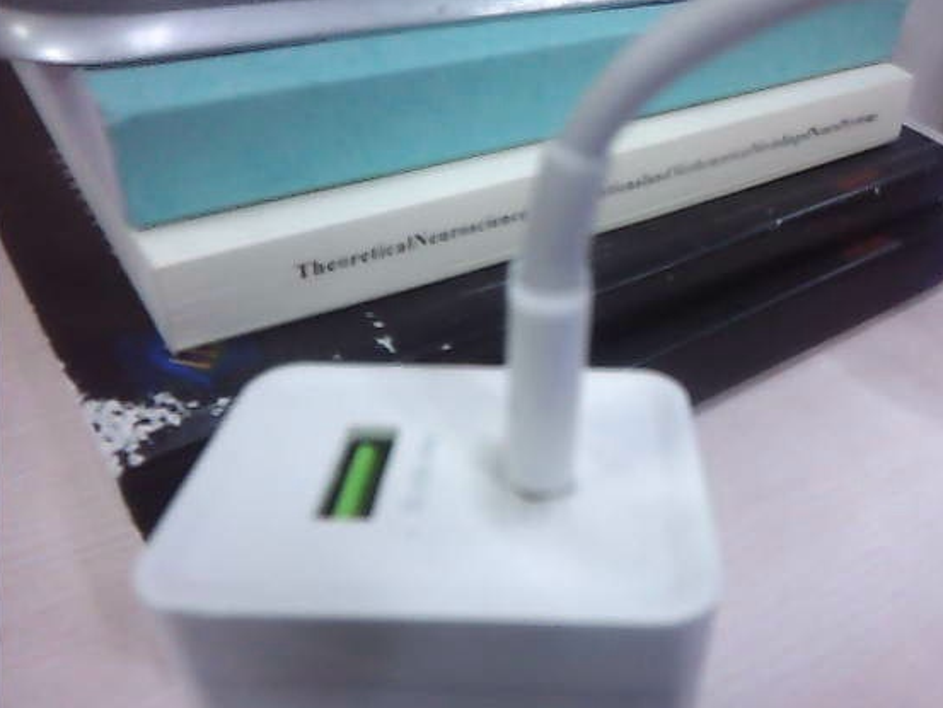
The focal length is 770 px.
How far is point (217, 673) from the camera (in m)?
0.06
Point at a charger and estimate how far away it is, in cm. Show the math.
Location: (442, 567)
Edge pixels: (137, 585), (718, 585)
Span in pixels = 718 - 137 = 581 px
Real span ≈ 4.7 cm
Distance = focal length * real span / span in pixels = 770 * 4.7 / 581 = 6.2 cm
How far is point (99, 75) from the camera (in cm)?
13.7
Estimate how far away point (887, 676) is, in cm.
17.3
